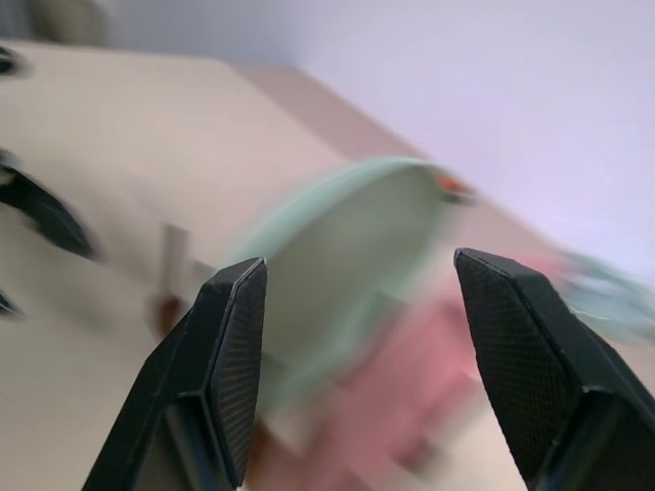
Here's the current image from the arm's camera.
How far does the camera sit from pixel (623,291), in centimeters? around 60.8 centimeters
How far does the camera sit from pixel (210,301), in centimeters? around 7.3 centimeters
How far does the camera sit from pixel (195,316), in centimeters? around 7.0 centimeters
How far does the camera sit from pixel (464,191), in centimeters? around 75.3 centimeters
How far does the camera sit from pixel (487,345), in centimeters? around 8.5 centimeters
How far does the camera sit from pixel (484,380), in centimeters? around 8.8 centimeters
